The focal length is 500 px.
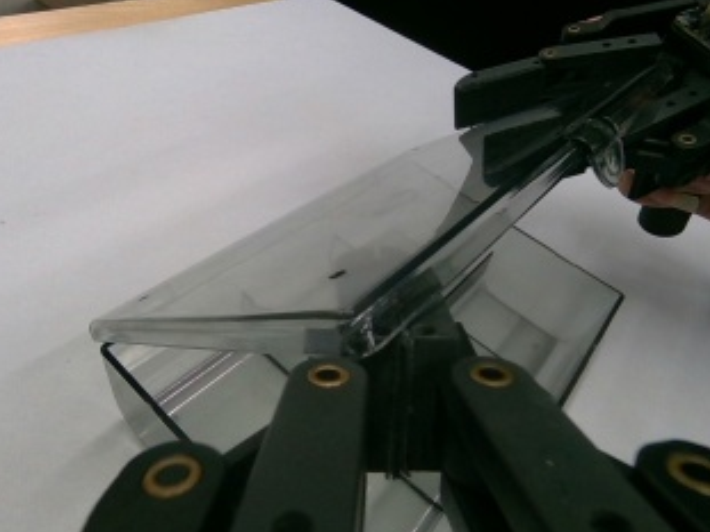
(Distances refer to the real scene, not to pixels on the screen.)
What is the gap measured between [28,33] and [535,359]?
1.511ft

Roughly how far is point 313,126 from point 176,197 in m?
0.126

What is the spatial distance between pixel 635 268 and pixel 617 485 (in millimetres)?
314

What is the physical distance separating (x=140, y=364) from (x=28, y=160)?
0.152 metres

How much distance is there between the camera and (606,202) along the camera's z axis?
0.372m

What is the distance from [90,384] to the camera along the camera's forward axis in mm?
188

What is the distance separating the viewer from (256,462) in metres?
0.053

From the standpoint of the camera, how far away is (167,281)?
0.226 metres

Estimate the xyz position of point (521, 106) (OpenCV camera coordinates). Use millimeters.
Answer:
(76, -73, 231)

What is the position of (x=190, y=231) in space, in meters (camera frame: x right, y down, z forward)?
(-0.087, -0.018, 0.258)

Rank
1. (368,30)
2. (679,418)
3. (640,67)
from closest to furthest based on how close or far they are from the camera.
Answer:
(640,67)
(679,418)
(368,30)

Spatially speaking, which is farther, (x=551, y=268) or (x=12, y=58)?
(x=12, y=58)

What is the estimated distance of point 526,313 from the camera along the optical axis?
0.266 metres

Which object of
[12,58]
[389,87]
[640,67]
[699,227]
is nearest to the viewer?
[640,67]

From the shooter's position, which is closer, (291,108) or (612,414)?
(612,414)

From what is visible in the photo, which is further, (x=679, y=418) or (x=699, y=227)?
(x=699, y=227)

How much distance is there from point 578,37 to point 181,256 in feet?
0.705

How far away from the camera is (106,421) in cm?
17.9

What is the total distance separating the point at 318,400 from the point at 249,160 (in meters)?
0.270

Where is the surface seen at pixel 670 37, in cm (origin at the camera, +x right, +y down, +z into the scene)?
(13.3, -9.7, 21.5)

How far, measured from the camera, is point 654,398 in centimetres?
25.0

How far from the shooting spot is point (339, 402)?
0.063 m

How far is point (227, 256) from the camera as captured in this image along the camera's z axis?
24.1 cm
